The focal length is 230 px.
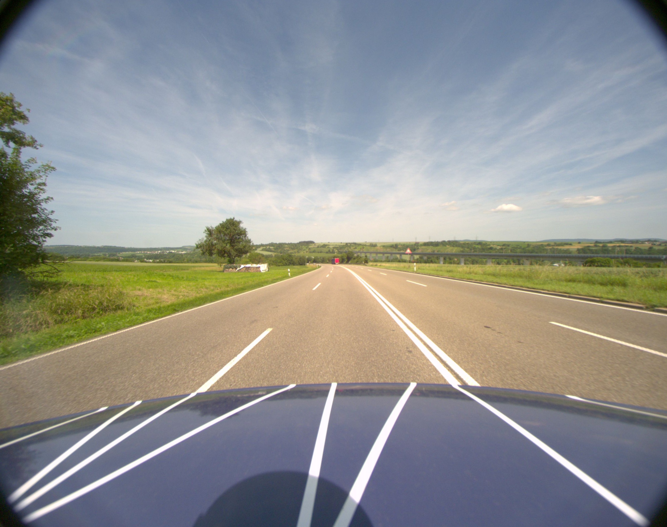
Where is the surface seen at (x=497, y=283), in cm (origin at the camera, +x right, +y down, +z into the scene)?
(907, 95, 1310)

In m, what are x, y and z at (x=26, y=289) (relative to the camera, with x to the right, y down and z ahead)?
(-9.30, 0.70, 7.08)

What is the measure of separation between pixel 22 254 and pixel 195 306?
4.74m

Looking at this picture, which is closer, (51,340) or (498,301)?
(51,340)

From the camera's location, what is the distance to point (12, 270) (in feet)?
22.0

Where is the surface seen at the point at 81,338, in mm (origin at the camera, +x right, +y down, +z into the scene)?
(-5936, 1699, 5497)

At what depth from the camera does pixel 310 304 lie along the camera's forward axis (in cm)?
953

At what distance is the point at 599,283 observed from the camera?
30.9 ft

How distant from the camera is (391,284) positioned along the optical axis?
53.0ft

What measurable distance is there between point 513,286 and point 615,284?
3.31 metres

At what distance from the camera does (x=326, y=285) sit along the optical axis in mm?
16979

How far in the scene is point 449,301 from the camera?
906 centimetres

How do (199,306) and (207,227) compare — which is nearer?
(199,306)

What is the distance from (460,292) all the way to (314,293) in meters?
7.35

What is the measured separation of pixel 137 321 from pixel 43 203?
19.0 feet

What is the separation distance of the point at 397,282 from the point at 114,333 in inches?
586

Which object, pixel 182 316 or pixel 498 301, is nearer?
pixel 182 316

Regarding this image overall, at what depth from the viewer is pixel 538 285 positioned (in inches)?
440

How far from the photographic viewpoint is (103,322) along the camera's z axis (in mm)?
6762

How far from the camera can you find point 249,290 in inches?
588

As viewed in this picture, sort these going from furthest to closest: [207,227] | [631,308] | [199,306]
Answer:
[207,227] → [199,306] → [631,308]

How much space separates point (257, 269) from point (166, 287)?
1308 inches

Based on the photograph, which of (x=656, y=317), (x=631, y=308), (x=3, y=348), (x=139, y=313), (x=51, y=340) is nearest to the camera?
(x=3, y=348)
